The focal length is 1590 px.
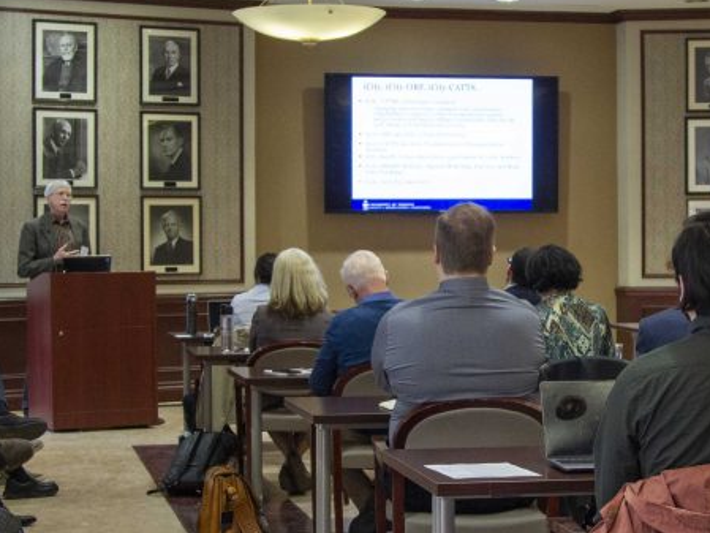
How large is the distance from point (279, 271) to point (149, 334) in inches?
131

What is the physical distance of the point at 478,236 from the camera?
5116mm

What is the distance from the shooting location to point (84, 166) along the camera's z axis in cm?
1280

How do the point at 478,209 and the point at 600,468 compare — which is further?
the point at 478,209

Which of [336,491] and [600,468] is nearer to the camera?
[600,468]

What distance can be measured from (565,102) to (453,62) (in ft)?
3.48

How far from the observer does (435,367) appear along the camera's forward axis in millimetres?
5119

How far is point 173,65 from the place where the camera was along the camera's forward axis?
1303 centimetres

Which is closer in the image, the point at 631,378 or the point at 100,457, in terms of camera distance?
the point at 631,378

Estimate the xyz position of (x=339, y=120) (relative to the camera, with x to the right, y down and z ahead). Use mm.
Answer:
(-130, -1238, 13585)

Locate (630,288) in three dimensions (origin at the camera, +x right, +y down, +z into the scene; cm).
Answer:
(242, 19, 1382)

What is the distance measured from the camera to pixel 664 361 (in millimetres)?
3220

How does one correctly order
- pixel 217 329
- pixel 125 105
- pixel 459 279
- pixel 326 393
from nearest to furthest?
pixel 459 279
pixel 326 393
pixel 217 329
pixel 125 105

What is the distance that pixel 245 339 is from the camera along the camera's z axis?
8689 millimetres

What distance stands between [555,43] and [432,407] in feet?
31.6

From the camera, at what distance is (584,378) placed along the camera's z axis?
454 centimetres

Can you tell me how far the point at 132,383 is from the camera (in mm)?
11183

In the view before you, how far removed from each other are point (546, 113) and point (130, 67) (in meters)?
3.58

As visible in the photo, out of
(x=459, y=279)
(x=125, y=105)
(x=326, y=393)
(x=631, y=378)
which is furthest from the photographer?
(x=125, y=105)

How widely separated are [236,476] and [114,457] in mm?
2909

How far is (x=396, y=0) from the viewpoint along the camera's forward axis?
13.4 meters

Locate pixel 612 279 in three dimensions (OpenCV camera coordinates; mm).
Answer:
(2311, 113, 14124)

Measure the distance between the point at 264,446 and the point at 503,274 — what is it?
4420mm
